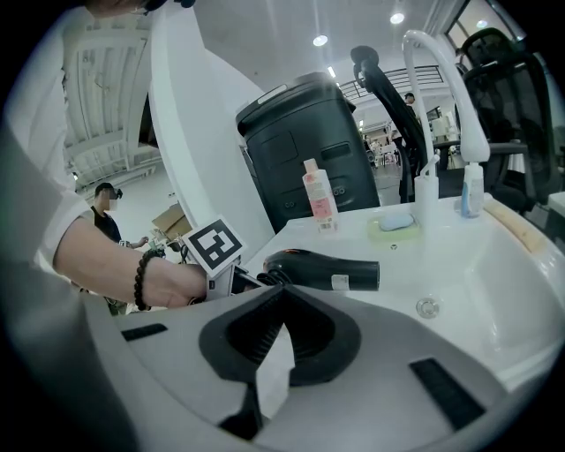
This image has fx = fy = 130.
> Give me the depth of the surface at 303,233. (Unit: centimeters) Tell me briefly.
42.6 centimetres or so.
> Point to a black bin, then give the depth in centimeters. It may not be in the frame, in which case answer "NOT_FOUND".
305,151, 52.3 centimetres
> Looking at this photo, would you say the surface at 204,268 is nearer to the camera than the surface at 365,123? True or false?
true
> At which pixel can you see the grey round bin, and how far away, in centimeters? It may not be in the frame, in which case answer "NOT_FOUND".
NOT_FOUND
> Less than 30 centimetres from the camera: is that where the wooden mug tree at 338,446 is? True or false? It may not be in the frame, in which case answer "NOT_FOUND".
NOT_FOUND
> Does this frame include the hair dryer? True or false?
true
